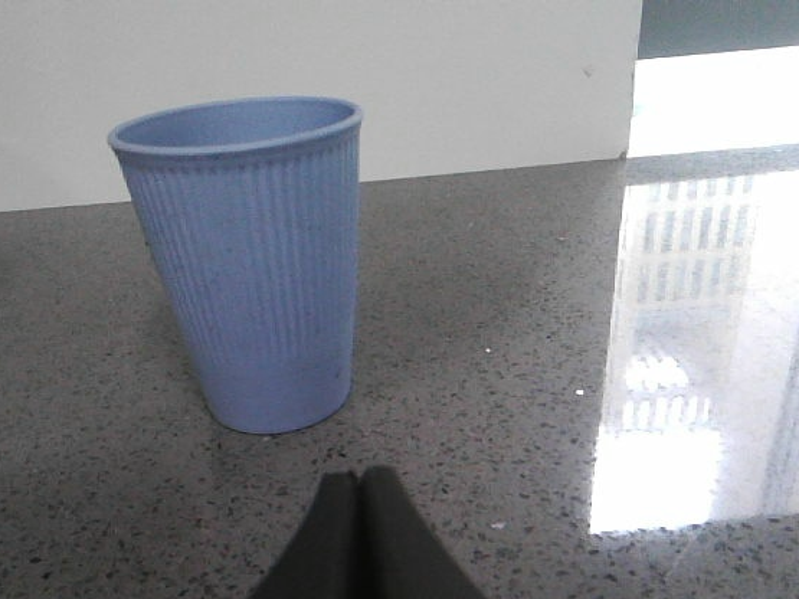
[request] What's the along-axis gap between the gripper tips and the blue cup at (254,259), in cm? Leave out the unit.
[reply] 11.4
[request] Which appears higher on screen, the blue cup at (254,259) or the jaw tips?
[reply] The blue cup at (254,259)
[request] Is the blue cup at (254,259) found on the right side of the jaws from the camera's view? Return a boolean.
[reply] False
